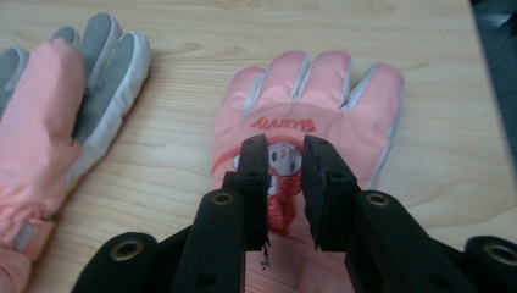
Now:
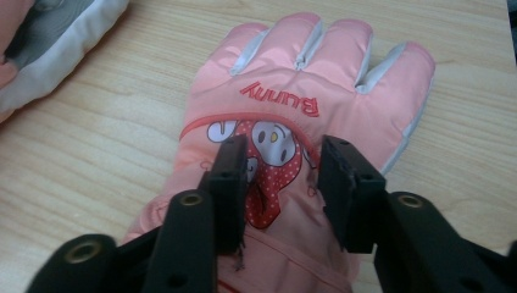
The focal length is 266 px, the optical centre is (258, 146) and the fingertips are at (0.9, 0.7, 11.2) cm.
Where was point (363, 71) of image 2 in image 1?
[346, 93]
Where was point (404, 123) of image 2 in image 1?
[385, 129]
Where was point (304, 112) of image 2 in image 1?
[303, 130]
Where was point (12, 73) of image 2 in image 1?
[79, 149]
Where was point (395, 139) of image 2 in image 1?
[381, 143]
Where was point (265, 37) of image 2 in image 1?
[263, 79]
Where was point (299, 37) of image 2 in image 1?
[290, 75]
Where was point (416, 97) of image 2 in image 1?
[390, 106]
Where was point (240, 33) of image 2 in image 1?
[243, 79]
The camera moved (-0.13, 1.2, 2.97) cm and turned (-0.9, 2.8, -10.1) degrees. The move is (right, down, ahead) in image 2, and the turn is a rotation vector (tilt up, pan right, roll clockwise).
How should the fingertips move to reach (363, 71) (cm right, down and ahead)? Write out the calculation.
Same point in image 1: (346, 93)
Lens distortion: small
With the camera's turn undone = (346, 93) rotated by (0.9, -2.8, 10.1) degrees = (340, 104)
Parallax in y = 104 − 71 = 33 px
Pixels from centre = 104 − 146 = -42 px
Depth = (focal length × move down − pixels from centre × move ahead) / parallax = (266 × 1.2 − (-42) × 2.97) / 33 = (319.2 − (-124.74)) / 33 = 443.94 / 33 = 13.5 cm
Right of the camera = (x − centre x) × depth / focal length = (363 − 258) × 13.5 / 266 = 5.3 cm
Down from the camera = (y − centre y) × depth / focal length = (71 − 146) × 13.5 / 266 = -3.8 cm
From the fingertips = (right, down, depth) − fingertips = (5.3, -3.8, 13.5) − (0.9, 0.7, 11.2) = (4.4, -4.5, 2.3) cm
Between the fingers? no
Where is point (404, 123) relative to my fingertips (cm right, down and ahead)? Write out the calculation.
Same point in image 1: (385, 129)
Lens distortion: small
With the camera's turn undone = (385, 129) rotated by (0.9, -2.8, 10.1) degrees = (371, 146)
Parallax in x = 371 − 404 = -33 px
Pixels from centre = 371 − 258 = 113 px
Depth = (focal length × move right − pixels from centre × move ahead) / parallax = (266 × (-0.13) − 113 × 2.97) / (-33) = (-34.58 − 335.61) / (-33) = -370.19 / (-33) = 11.2 cm
Right of the camera = (x − centre x) × depth / focal length = (404 − 258) × 11.2 / 266 = 6.1 cm
Down from the camera = (y − centre y) × depth / focal length = (123 − 146) × 11.2 / 266 = -1.0 cm
From the fingertips = (right, down, depth) − fingertips = (6.1, -1.0, 11.2) − (0.9, 0.7, 11.2) = (5.2, -1.7, 0.0) cm
Between the fingers? no
